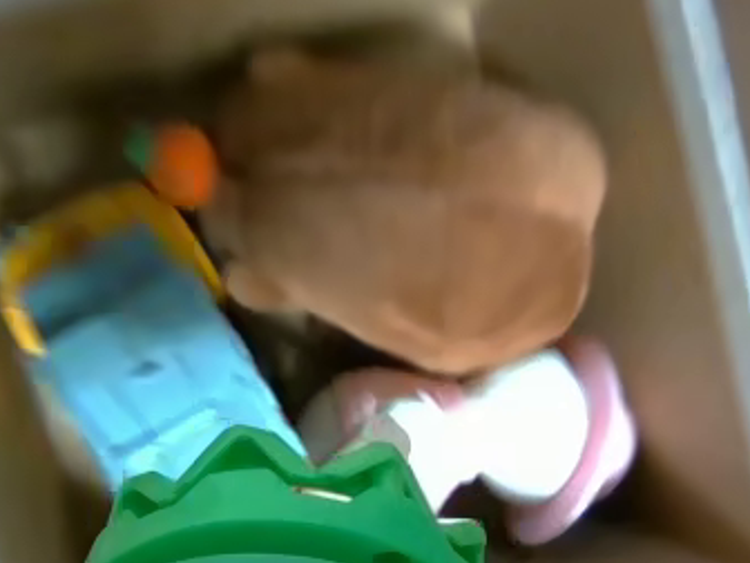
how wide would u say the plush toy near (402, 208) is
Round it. ~10 cm
